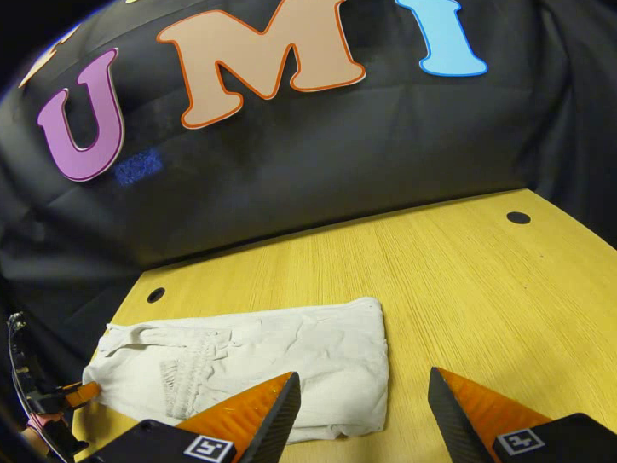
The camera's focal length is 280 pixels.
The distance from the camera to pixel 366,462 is 17.2 centimeters.
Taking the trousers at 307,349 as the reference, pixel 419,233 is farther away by 20.1 centimeters.
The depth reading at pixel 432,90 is 46.4 centimeters.
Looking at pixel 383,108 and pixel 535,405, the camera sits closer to pixel 535,405.
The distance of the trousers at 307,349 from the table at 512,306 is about 30.0 centimeters.
